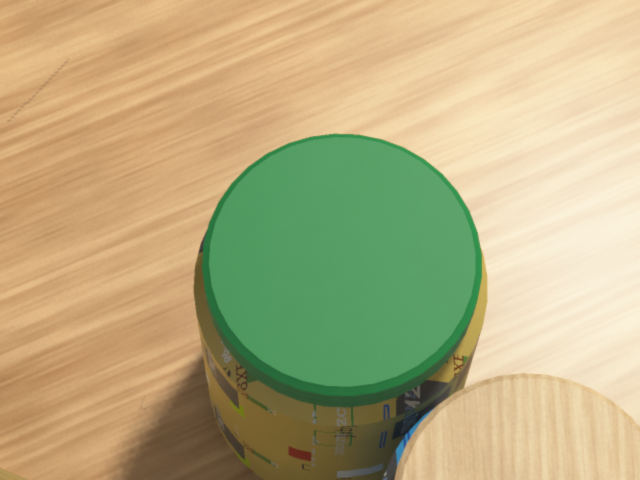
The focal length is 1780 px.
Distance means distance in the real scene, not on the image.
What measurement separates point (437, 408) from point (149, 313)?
15.4 cm

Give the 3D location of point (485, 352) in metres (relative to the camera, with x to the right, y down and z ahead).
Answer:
(0.056, 0.038, 0.599)

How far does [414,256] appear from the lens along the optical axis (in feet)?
1.596

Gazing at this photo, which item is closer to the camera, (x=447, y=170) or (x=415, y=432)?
(x=415, y=432)

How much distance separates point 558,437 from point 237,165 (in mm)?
191

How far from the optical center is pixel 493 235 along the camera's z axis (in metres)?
0.614

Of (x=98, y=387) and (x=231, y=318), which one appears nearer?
(x=231, y=318)

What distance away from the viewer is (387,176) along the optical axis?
1.624ft

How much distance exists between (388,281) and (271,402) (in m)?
0.047

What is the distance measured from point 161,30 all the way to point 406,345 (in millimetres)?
210

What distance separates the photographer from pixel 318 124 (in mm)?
629

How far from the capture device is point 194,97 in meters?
0.632

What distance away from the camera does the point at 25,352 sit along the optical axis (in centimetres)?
59.7

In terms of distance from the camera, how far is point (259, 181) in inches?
19.45

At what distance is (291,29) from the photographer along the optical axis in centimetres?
64.2

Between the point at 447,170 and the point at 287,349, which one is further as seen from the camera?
the point at 447,170

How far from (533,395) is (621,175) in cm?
16.5

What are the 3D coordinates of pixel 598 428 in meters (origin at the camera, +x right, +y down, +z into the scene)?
(0.074, 0.050, 0.476)

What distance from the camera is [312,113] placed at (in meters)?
0.630

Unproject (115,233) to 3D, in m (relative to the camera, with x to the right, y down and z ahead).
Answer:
(-0.070, -0.002, 0.613)

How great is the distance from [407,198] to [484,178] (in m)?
0.134
